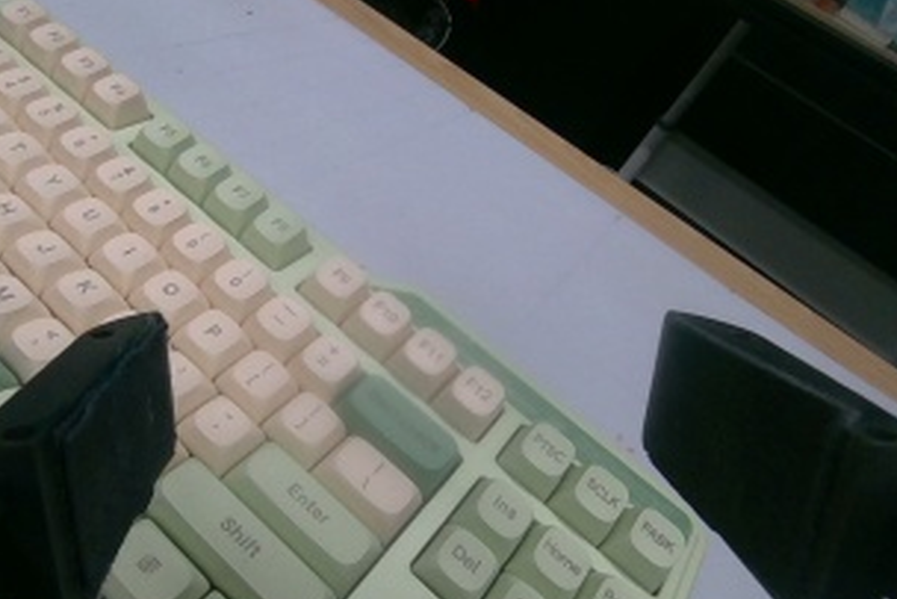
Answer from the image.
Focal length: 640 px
From this photo, how wide is the green key at pixel (379, 411)? Tell me briefly.
Answer: Close to 0.6 inches.
Please tell me how long the green key at pixel (379, 411) is. Tell me briefly.
Answer: Approximately 1.4 inches.
What's the length of the vector from the green key at pixel (379, 411) to the keyboard at pixel (399, 529)? Answer in a sentence.
Answer: My estimate is 1.3 inches.
